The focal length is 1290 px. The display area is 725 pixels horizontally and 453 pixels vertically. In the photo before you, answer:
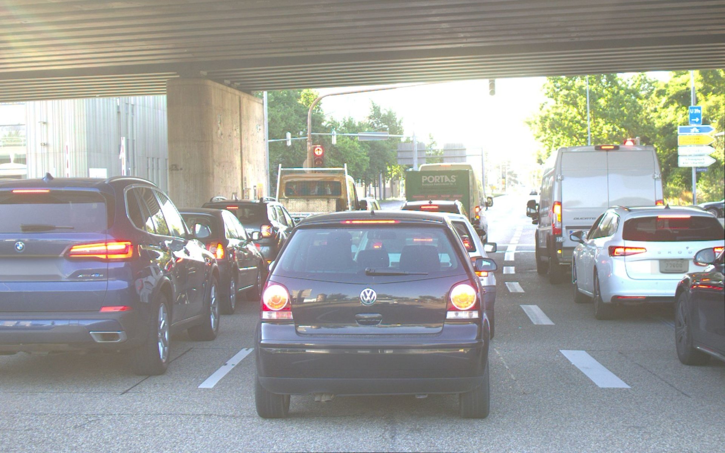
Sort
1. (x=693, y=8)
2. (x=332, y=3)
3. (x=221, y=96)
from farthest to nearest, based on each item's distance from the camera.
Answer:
(x=221, y=96) → (x=693, y=8) → (x=332, y=3)

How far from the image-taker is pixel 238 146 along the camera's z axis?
120 feet

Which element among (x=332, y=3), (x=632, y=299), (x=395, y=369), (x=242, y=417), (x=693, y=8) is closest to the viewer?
(x=395, y=369)

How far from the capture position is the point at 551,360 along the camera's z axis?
12.7 metres

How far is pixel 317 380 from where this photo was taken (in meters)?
8.43

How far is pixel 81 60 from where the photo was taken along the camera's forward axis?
105 feet

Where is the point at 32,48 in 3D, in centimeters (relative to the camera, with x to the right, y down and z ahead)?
(-735, -386, 2904)

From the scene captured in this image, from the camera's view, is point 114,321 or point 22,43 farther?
point 22,43

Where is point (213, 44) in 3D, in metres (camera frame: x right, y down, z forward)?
(-3.32, -4.00, 29.30)

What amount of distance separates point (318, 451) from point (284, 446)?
0.35 meters

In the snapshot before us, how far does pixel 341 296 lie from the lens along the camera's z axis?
8.51 metres

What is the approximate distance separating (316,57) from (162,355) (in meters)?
24.2

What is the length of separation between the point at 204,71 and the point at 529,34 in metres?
9.97

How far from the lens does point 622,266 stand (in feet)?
52.4

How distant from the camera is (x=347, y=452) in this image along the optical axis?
7.83 m

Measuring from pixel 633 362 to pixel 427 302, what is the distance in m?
4.75

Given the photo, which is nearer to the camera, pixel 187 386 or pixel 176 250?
pixel 187 386

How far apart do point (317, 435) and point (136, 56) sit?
959 inches

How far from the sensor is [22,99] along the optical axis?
4426 cm

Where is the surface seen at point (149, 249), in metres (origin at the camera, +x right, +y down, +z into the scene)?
(-1.78, 0.23, 10.94)

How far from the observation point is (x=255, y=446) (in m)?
8.15

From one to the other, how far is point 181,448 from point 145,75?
29.1m

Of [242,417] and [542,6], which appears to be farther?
[542,6]
